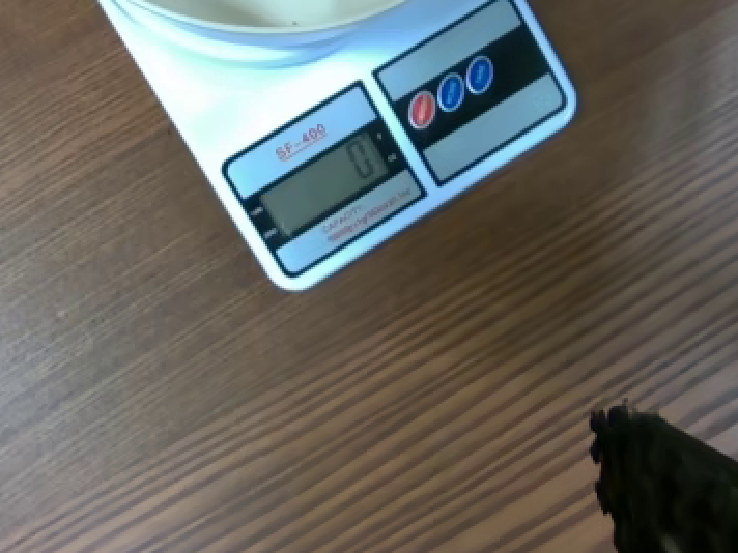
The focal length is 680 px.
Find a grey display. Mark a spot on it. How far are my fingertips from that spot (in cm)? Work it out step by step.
Where the fingertips would meet: pixel (295, 442), depth ~ 9.5 cm
Grey display: pixel (349, 168), depth ~ 27.7 cm
Forward = object depth - fingertip depth = 27.7 - 9.5 = 18.2 cm
Right of the fingertips ~ 2.0 cm
Down from the fingertips ~ -4.8 cm
Distance = sqrt(forward**2 + right**2 + down**2) = sqrt(18.2**2 + 2.0**2 + (-4.8)**2) = 18.9 cm
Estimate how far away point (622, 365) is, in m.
0.299
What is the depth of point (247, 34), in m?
0.193
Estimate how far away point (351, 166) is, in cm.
27.7
